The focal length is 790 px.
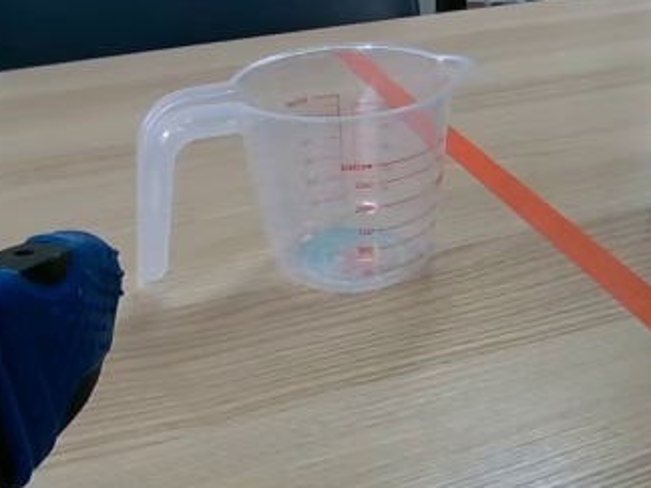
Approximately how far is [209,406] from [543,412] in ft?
0.387

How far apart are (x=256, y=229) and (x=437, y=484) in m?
0.186

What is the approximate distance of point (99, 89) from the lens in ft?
1.955

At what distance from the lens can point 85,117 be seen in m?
0.546

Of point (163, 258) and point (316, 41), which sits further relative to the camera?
point (316, 41)

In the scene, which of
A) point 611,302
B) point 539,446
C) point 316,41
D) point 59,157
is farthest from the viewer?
point 316,41

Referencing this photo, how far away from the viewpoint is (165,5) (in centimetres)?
78.9

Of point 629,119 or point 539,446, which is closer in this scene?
point 539,446

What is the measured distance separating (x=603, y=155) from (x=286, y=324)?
0.236m

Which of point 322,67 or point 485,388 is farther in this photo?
point 322,67

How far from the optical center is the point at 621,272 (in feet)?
1.136

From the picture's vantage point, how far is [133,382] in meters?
0.297

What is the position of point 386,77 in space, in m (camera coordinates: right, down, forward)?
(0.027, -0.074, 0.354)

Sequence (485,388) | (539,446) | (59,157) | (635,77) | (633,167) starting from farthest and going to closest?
(635,77) → (59,157) → (633,167) → (485,388) → (539,446)

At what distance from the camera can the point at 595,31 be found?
0.681 metres

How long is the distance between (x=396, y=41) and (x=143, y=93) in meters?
0.221

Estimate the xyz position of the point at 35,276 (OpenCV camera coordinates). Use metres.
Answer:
(-0.035, 0.004, 0.096)

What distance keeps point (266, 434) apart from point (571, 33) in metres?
0.531

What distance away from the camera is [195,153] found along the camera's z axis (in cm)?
48.3

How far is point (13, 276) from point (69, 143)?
435mm

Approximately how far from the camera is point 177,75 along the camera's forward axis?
0.617 meters

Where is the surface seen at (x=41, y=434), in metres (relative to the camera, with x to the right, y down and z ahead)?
(-0.035, 0.024, 0.098)

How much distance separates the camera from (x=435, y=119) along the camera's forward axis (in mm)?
303
